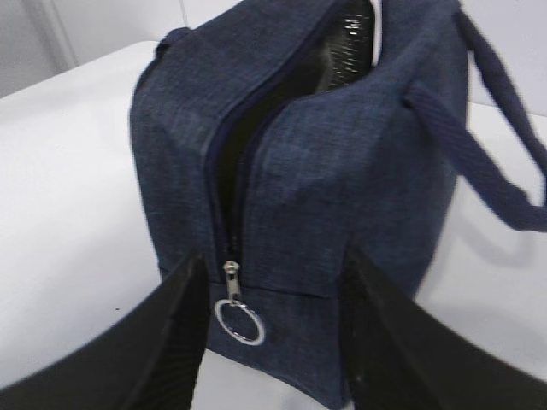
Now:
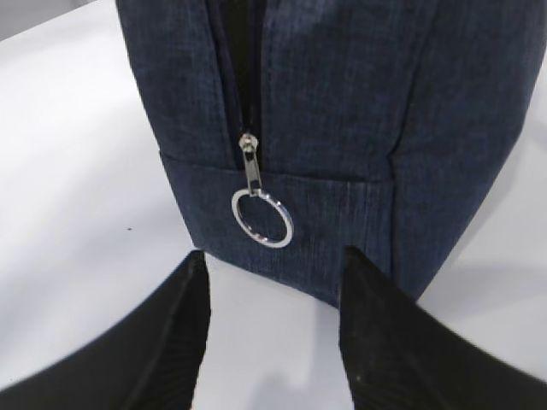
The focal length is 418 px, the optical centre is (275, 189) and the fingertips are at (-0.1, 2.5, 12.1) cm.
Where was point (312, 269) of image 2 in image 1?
[279, 360]
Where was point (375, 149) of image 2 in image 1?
[325, 278]
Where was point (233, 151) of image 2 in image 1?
[218, 271]
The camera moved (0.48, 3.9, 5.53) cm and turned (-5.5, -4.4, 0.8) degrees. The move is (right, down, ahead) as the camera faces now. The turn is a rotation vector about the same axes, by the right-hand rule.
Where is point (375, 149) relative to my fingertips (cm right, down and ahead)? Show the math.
Match in image 1: (325, 278)
Lens distortion: small
Corrected for the turn = (325, 278) rotated by (5.5, 4.4, -0.8) degrees = (358, 237)
Shift in y = 237 − 149 = 88 px
Pixels from centre = 237 − 189 = 48 px
Depth = (focal length × move down − pixels from centre × move ahead) / shift = (418 × 3.9 − 48 × 5.53) / 88 = (1630.2 − 265.44) / 88 = 1364.76 / 88 = 15.5 cm
Right of the camera = (x − centre x) × depth / focal length = (375 − 275) × 15.5 / 418 = 3.7 cm
Down from the camera = (y − centre y) × depth / focal length = (149 − 189) × 15.5 / 418 = -1.5 cm
Offset = (right, down, depth) − fingertips = (3.7, -1.5, 15.5) − (-0.1, 2.5, 12.1) = (3.8, -4.0, 3.4) cm
Between the fingers? no
